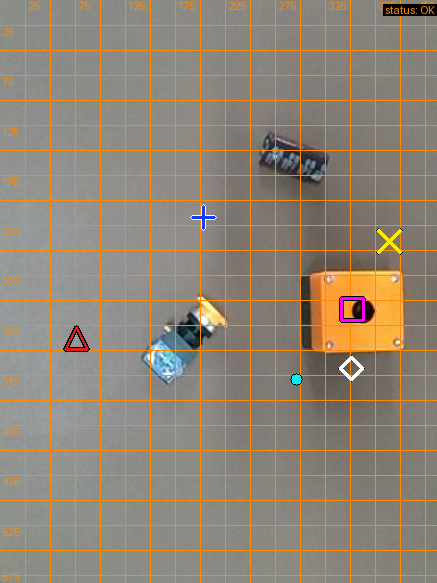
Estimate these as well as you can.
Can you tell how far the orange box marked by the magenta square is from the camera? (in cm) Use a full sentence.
The orange box marked by the magenta square lies at roughly 55.7 cm from the camera.
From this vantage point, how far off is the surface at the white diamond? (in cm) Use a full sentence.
The surface at the white diamond is at a depth of 61.5 cm.
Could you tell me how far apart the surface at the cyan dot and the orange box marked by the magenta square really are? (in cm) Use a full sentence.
As the crow flies, the surface at the cyan dot to the orange box marked by the magenta square is 9.6 cm.
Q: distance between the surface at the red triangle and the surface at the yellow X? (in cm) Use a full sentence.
The vector from the surface at the red triangle to the surface at the yellow X has a length of 32.2 cm.
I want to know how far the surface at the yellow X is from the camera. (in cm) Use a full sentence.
The distance from the camera to the surface at the yellow X is 62.7 cm.
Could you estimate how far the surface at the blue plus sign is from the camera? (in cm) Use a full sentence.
The distance from the camera to the surface at the blue plus sign is 59.2 cm.
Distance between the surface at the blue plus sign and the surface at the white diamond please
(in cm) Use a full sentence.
The real-world distance between the surface at the blue plus sign and the surface at the white diamond is approximately 20.8 cm.
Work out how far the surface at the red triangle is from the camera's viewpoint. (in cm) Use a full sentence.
Seen from the camera, the surface at the red triangle lies at a depth of 56.6 cm.
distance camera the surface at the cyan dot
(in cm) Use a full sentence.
The range from the camera to the surface at the cyan dot is 60.4 cm.
